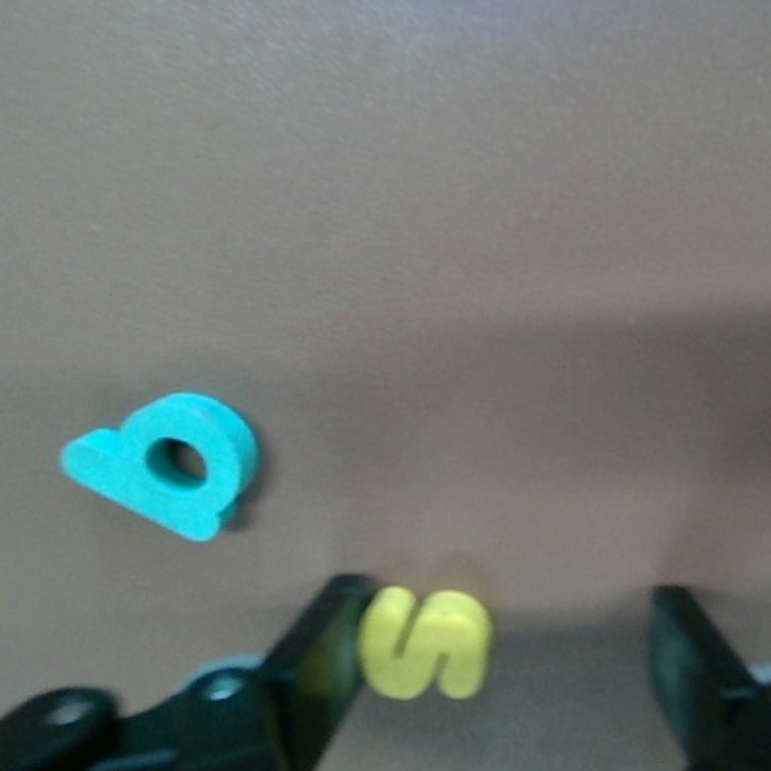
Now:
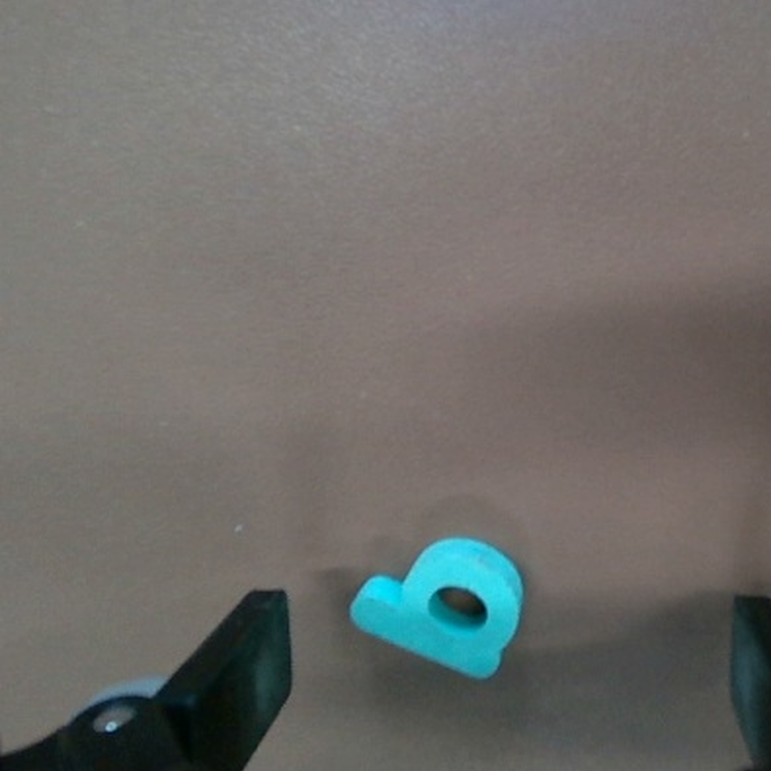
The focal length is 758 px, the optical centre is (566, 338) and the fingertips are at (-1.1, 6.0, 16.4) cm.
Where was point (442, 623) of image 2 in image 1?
[158, 479]
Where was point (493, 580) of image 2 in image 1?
[217, 437]
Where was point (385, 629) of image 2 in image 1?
[96, 478]
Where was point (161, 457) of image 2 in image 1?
out of view
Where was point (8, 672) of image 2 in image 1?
out of view
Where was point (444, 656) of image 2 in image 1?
[158, 514]
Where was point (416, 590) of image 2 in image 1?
[133, 439]
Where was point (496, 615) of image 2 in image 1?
[217, 474]
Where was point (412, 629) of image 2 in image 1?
[125, 481]
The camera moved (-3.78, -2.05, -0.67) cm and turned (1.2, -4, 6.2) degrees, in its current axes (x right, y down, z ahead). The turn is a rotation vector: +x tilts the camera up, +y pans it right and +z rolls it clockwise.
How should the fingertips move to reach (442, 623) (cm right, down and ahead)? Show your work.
In image 1: (158, 479)
Lens distortion: small
Without the rotation = (158, 479) rotated by (-1.2, 4, -6.2) degrees = (240, 530)
Shift in x = 240 - 442 = -202 px
Pixels from centre = 240 - 566 = -326 px
Depth = (focal length * move right - pixels from centre * move ahead) / shift = (758 * (-3.78) - (-326) * (-0.67)) / (-202) = (-2865.24 - 218.42) / (-202) = -3083.66 / (-202) = 15.3 cm
Right of the camera = (x - centre x) * depth / focal length = (442 - 566) * 15.3 / 758 = -2.5 cm
Down from the camera = (y - centre y) * depth / focal length = (623 - 338) * 15.3 / 758 = 5.8 cm
Offset = (right, down, depth) - fingertips = (-2.5, 5.8, 15.3) - (-1.1, 6.0, 16.4) = (-1.4, -0.2, -1.1) cm
Between the fingers? yes
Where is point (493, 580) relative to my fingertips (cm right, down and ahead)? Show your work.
In image 1: (217, 437)
Lens distortion: small
Without the rotation = (217, 437) rotated by (-1.2, 4, -6.2) degrees = (291, 484)
Shift in x = 291 - 493 = -202 px
Pixels from centre = 291 - 566 = -275 px
Depth = (focal length * move right - pixels from centre * move ahead) / shift = (758 * (-3.78) - (-275) * (-0.67)) / (-202) = (-2865.24 - 184.25) / (-202) = -3049.49 / (-202) = 15.1 cm
Right of the camera = (x - centre x) * depth / focal length = (493 - 566) * 15.1 / 758 = -1.5 cm
Down from the camera = (y - centre y) * depth / focal length = (580 - 338) * 15.1 / 758 = 4.8 cm
Offset = (right, down, depth) - fingertips = (-1.5, 4.8, 15.1) - (-1.1, 6.0, 16.4) = (-0.4, -1.2, -1.3) cm
Between the fingers? maybe
